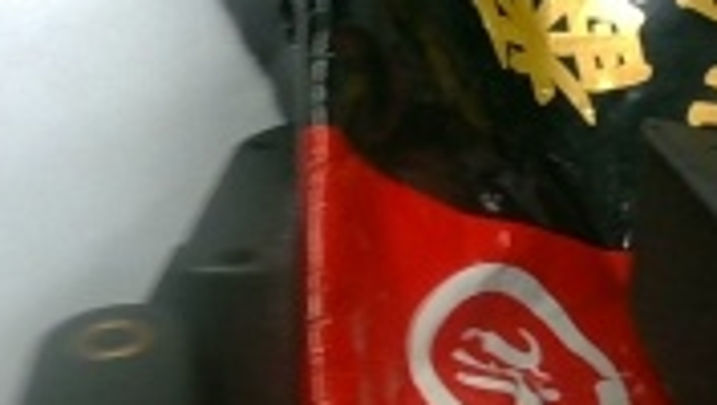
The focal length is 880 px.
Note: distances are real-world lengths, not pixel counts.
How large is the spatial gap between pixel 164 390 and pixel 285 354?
1.3 centimetres

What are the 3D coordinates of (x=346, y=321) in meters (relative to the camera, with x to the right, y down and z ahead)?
(-0.001, 0.011, 0.080)

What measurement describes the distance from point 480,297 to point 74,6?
6.8cm

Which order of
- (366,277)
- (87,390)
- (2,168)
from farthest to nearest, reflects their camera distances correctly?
(2,168) → (366,277) → (87,390)

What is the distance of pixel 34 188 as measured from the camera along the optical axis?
0.355 ft

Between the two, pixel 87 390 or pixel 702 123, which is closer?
pixel 87 390

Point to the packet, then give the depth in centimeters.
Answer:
(613,164), 10.0 centimeters

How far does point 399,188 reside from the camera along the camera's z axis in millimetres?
93

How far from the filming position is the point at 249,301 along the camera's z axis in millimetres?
74

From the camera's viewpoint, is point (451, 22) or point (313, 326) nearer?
point (313, 326)

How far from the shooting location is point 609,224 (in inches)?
3.91

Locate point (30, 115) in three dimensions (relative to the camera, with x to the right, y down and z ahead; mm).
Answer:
(-40, -11, 112)

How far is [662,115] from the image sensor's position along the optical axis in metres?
0.102

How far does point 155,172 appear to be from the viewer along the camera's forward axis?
4.41 inches

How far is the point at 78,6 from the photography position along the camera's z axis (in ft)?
0.397

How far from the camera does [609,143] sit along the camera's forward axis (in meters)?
0.101
